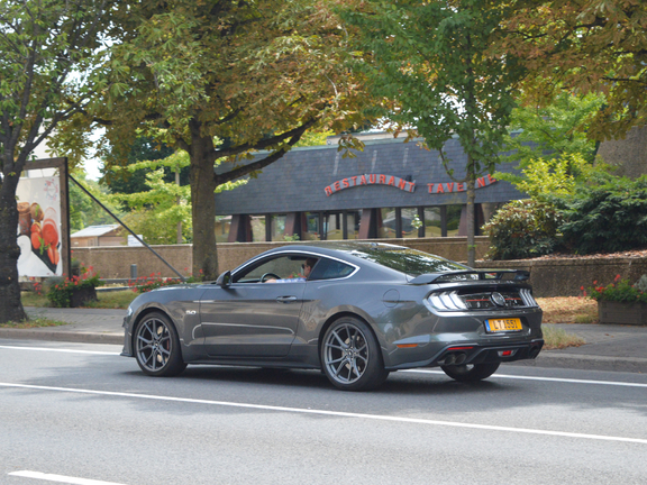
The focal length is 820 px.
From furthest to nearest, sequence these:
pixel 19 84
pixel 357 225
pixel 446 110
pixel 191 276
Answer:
pixel 357 225, pixel 191 276, pixel 19 84, pixel 446 110

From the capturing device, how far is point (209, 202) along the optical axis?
21110 millimetres

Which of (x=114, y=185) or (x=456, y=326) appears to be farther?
(x=114, y=185)

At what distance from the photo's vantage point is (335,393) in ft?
27.8

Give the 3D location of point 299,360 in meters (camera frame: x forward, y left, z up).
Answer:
(8.71, 0.26, -1.26)

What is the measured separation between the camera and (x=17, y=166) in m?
17.1

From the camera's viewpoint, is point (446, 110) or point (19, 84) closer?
point (446, 110)

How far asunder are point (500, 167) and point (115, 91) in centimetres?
2084

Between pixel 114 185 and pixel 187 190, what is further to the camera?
pixel 114 185

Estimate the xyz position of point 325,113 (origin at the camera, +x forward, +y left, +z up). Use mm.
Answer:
(17080, -35, 2683)

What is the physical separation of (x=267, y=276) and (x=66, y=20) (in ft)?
38.8

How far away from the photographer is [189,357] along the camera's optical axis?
380 inches

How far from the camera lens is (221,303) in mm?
9363

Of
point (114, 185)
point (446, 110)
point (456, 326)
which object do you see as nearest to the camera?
point (456, 326)

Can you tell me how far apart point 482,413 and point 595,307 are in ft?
29.3

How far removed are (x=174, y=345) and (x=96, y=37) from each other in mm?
12970

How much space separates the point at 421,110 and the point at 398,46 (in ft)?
3.48

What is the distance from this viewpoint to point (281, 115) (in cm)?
1858

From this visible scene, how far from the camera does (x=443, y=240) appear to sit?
25.3m

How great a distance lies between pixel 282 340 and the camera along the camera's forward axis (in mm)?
8816

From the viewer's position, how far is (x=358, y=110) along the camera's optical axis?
19370mm

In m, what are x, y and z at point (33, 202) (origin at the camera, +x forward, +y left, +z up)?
(21.92, 7.80, 1.07)

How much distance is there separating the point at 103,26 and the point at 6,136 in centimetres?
429
